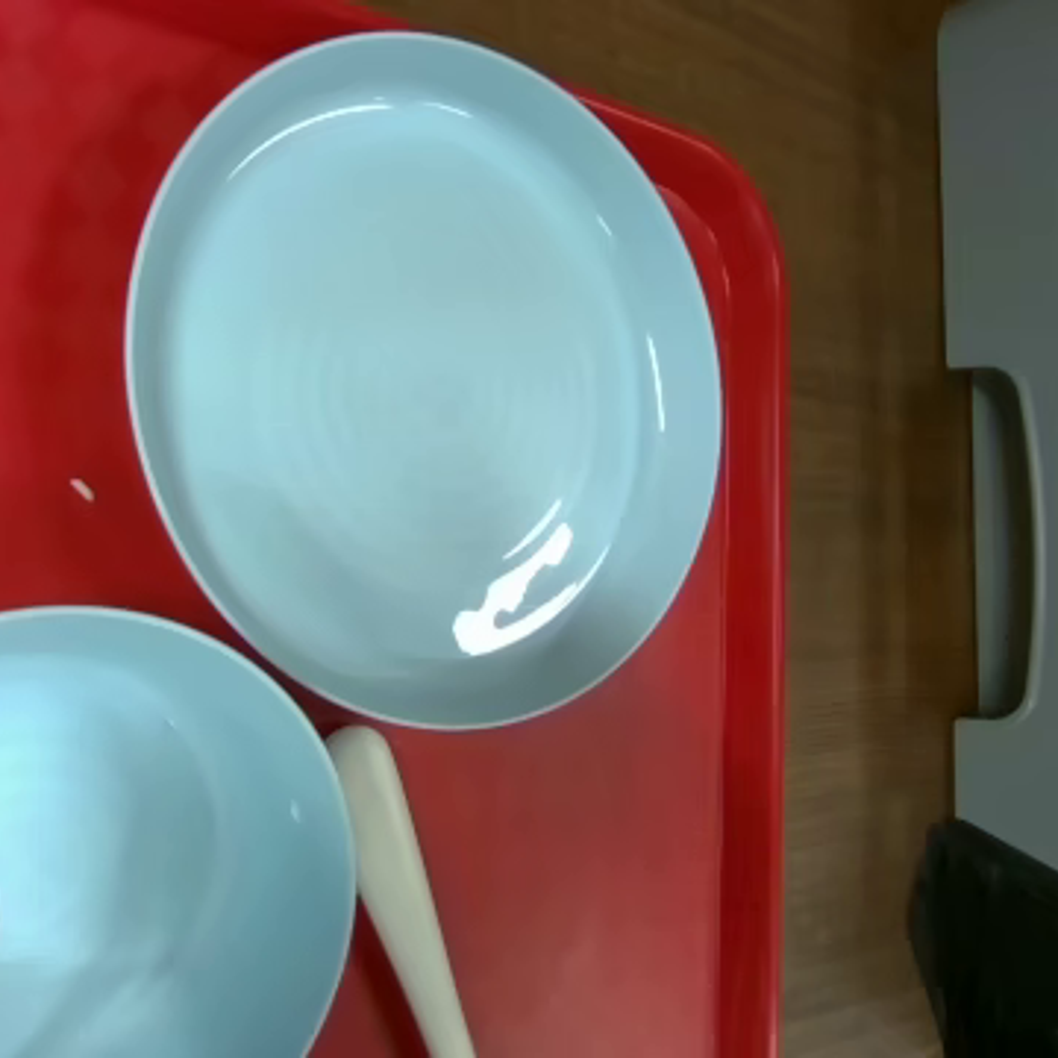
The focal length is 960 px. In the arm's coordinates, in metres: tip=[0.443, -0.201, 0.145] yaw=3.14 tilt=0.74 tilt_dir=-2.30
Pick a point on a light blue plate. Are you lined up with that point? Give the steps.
Light blue plate: at (74, 724)
Going straight down, the gripper lands at: (118, 711)
Error right in the image ~ -0.009 m
Error up in the image ~ -0.003 m
Image right, in the arm's axes = (cos(yaw), sin(yaw)) = (cos(3.14), sin(3.14)) = (-1.000, 0.002)
Image up, in the arm's axes = (-sin(yaw), cos(yaw)) = (-0.002, -1.000)
Move = error right * image right + error up * image up = -0.009 * (-1.000, 0.002) + (-0.003) * (-0.002, -1.000) = (0.009, 0.003) m
Goal = tip + move = (0.443, -0.201) + (0.009, 0.003) = (0.452, -0.198) m
Length of the move = sqrt(0.009**2 + 0.003**2) = 0.009 m
Lined up (within 0.02 m)? 0.009 < 0.02, so yes
